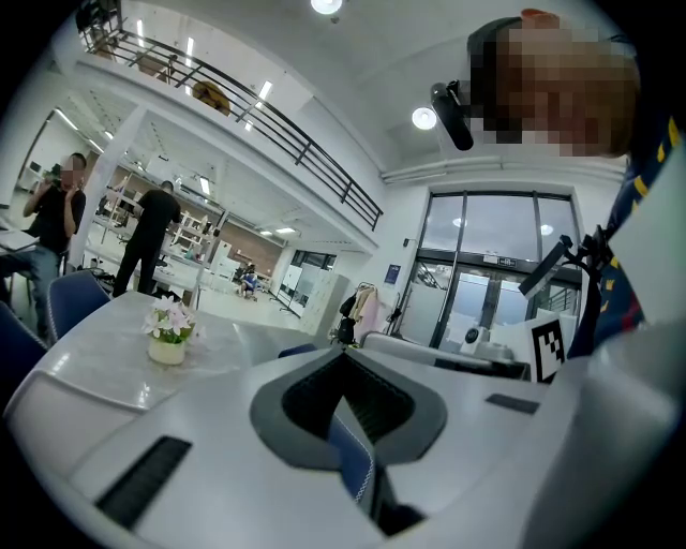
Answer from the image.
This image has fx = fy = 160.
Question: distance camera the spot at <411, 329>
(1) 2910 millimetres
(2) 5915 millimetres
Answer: 1

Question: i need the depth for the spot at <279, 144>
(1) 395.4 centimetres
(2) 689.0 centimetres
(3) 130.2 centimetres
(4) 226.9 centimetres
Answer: 4

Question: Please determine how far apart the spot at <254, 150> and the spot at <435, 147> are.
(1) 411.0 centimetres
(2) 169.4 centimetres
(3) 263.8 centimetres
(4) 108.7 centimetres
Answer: 1

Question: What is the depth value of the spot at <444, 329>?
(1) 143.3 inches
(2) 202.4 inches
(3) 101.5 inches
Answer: 3

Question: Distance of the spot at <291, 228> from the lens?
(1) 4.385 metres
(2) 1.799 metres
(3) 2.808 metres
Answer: 1

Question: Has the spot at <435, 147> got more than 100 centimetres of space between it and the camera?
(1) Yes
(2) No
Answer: 1

